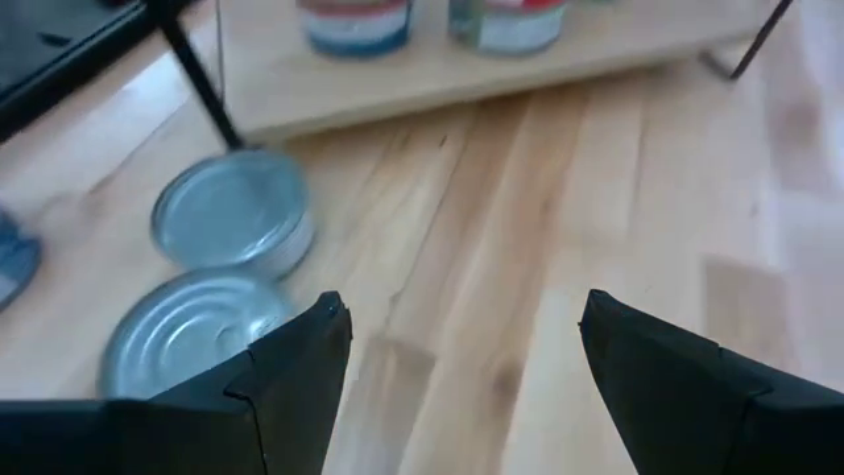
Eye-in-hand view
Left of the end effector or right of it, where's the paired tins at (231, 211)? Left
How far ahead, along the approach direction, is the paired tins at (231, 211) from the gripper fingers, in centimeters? About 13.3 centimeters
